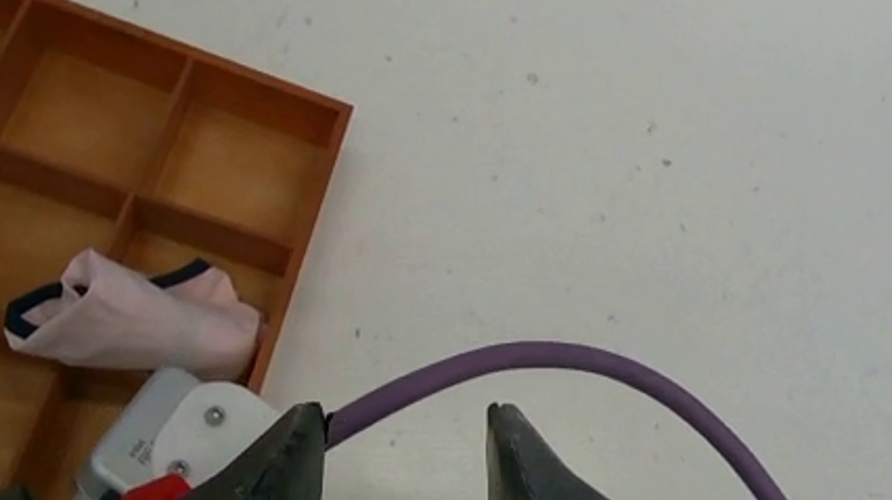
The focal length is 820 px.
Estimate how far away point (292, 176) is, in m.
0.476
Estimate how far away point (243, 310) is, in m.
0.400
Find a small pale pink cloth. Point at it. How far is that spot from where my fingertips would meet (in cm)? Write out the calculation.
Where the fingertips would meet: at (408, 417), depth: about 14.8 cm
Small pale pink cloth: at (116, 319), depth: about 34.9 cm
Ahead = object depth - fingertip depth = 34.9 - 14.8 = 20.1 cm
Right of the fingertips: about -13.7 cm
Down from the fingertips: about -0.9 cm
Distance = sqrt(ahead^2 + right^2 + down^2) = sqrt(20.1^2 + (-13.7)^2 + (-0.9)^2) = 24.3 cm
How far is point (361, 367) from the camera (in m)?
0.451
